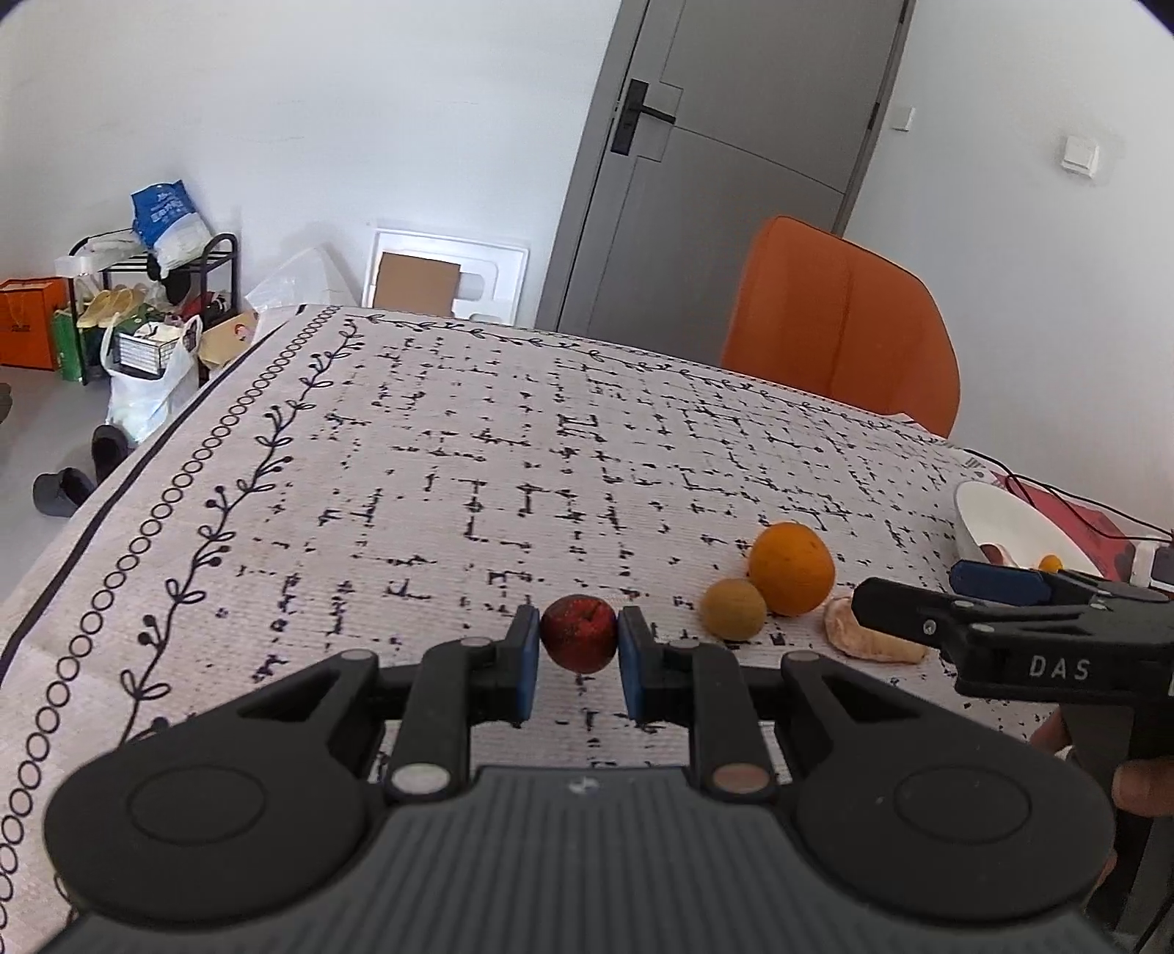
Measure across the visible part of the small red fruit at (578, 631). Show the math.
True size ≈ 2.1 cm
Edge pixels: (578, 594), (578, 673)
Size in the image = 673 - 594 = 79 px
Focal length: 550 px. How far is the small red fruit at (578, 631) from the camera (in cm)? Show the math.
Depth = focal length × true size / size in the image = 550 × 2.1 / 79 = 14.6 cm
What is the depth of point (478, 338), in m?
0.398
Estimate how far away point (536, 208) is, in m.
1.433
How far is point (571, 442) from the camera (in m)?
0.309
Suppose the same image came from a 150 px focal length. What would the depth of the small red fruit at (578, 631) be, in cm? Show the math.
Depth = focal length × true size / size in the image = 150 × 2.1 / 79 = 4.0 cm
